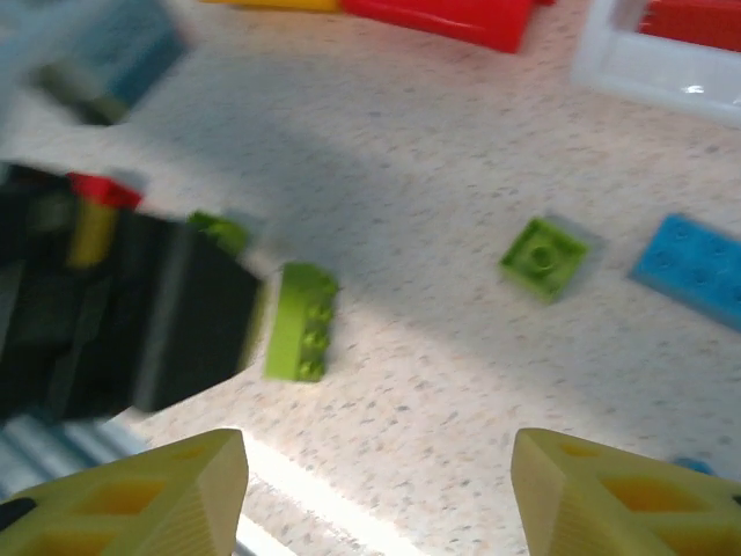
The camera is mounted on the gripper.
Tallying items from right to left across the image, does the blue brick at x=690, y=263 get tallied before the red lego at x=492, y=23? Answer: yes
If a loop walks image rows from top to bottom, which of the blue brick at x=690, y=263 or the red lego at x=492, y=23 does it hit first? Answer: the red lego
If you rotated this photo by 180 degrees, would the blue brick at x=690, y=263 be the higher of the two, compared with the red lego at x=492, y=23? Answer: yes
If an object at the centre and the small square lime green brick at x=544, y=257 were listed from right to left, would the small square lime green brick at x=544, y=257 be listed after or before the centre object? Answer: before
A curtain drawn across the picture starting from the left side would cover which first, the blue brick at x=690, y=263 or the small square lime green brick at x=544, y=257? Answer: the small square lime green brick
